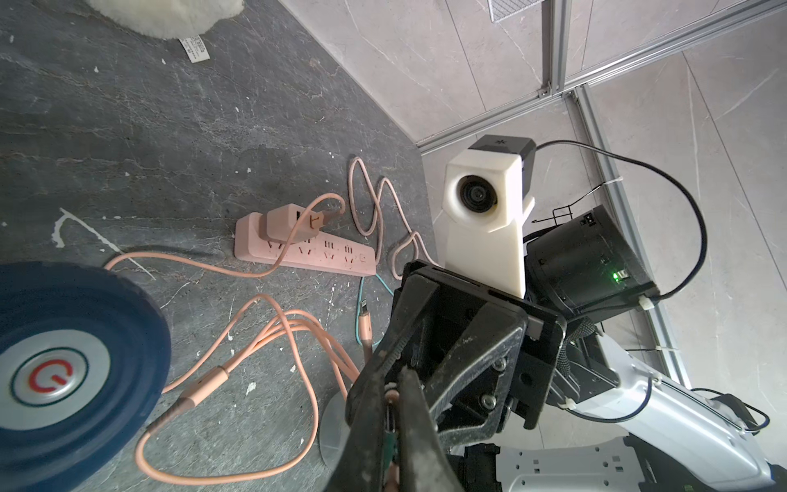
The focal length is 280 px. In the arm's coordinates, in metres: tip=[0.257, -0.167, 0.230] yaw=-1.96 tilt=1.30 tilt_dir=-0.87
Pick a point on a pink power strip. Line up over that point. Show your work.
Pink power strip: at (324, 256)
Spot straight below the gripper: (122, 404)
Error right in the image: about 0.134 m
Error up in the image: about 0.159 m
Image right, in the arm's axes = (cos(yaw), sin(yaw)) = (cos(-1.96), sin(-1.96)) = (-0.379, -0.925)
Image up, in the arm's axes = (-sin(yaw), cos(yaw)) = (0.925, -0.379)
Move = error right * image right + error up * image up = 0.134 * (-0.379, -0.925) + 0.159 * (0.925, -0.379) = (0.096, -0.184) m
Goal = tip + move = (0.257, -0.167) + (0.096, -0.184) = (0.353, -0.351) m
Distance to move = sqrt(0.096^2 + (-0.184)^2) = 0.208 m
Lined up to begin with (within 0.02 m)? 0.208 >= 0.02, so no
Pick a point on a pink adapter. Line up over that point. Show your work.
Pink adapter: at (290, 222)
Spot straight below the gripper: (122, 404)
Error right in the image: about 0.042 m
Error up in the image: about 0.139 m
Image right, in the arm's axes = (cos(yaw), sin(yaw)) = (cos(-1.96), sin(-1.96)) = (-0.379, -0.925)
Image up, in the arm's axes = (-sin(yaw), cos(yaw)) = (0.925, -0.379)
Move = error right * image right + error up * image up = 0.042 * (-0.379, -0.925) + 0.139 * (0.925, -0.379) = (0.113, -0.092) m
Goal = tip + move = (0.257, -0.167) + (0.113, -0.092) = (0.370, -0.259) m
Distance to move = sqrt(0.113^2 + (-0.092)^2) = 0.146 m
Lined up to begin with (within 0.02 m)? 0.146 >= 0.02, so no
